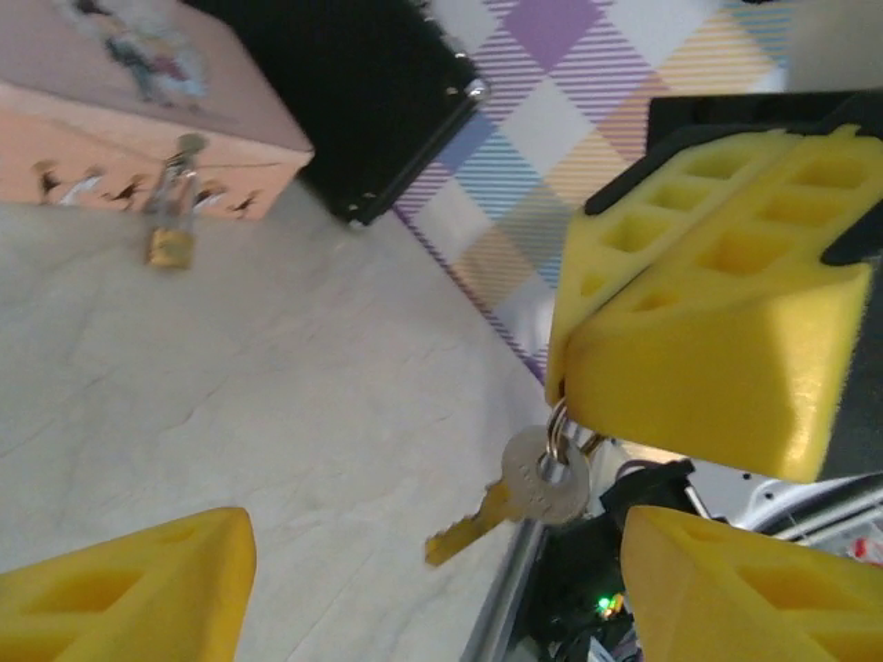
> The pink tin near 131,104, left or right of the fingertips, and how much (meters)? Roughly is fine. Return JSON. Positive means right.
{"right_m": -0.19}
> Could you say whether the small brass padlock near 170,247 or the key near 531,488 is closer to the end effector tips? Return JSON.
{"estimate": "key"}
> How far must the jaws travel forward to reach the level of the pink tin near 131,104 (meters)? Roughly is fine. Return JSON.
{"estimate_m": 0.30}
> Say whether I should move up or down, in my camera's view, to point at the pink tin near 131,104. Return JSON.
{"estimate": "up"}
